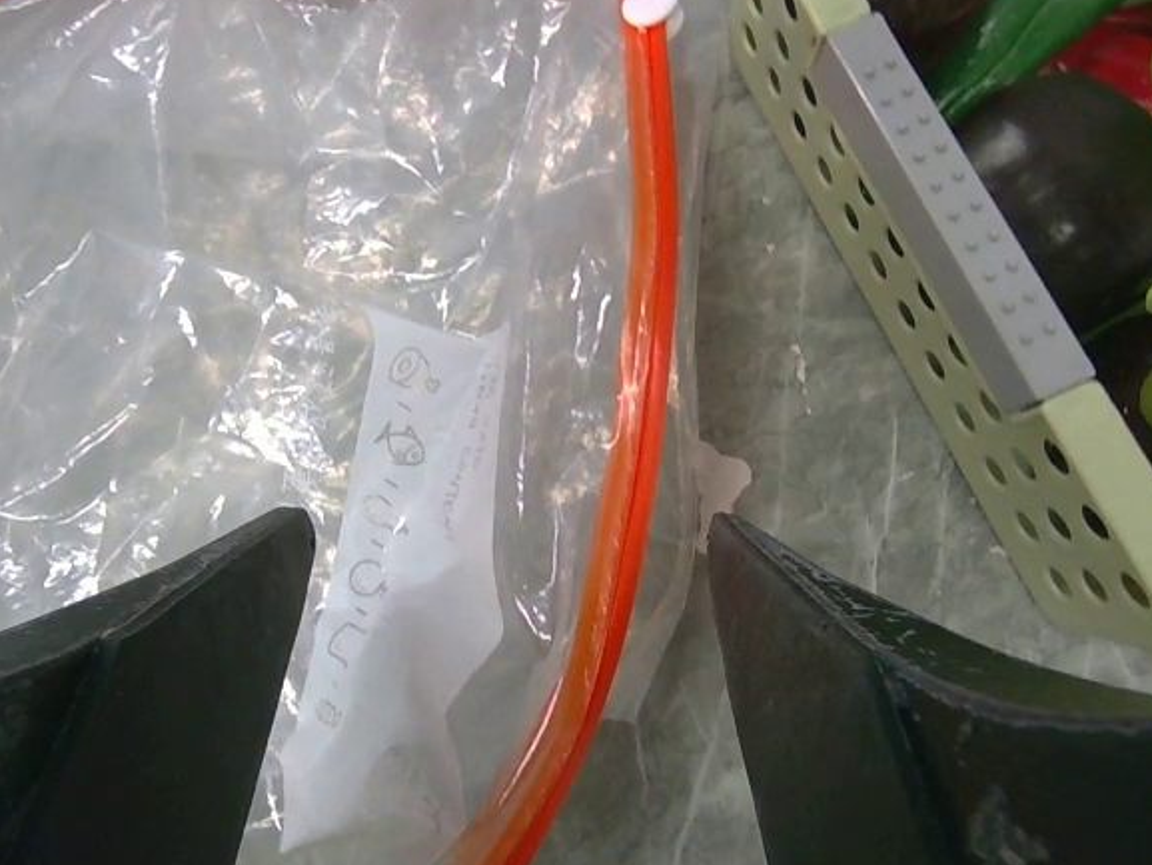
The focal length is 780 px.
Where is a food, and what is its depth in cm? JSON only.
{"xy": [1073, 162], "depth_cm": 16.3}
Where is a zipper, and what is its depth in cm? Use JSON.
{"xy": [496, 848], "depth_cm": 14.8}
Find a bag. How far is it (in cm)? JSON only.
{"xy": [248, 252], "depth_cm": 24.7}
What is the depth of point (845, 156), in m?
0.188
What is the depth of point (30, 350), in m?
0.253
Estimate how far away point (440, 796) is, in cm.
16.5
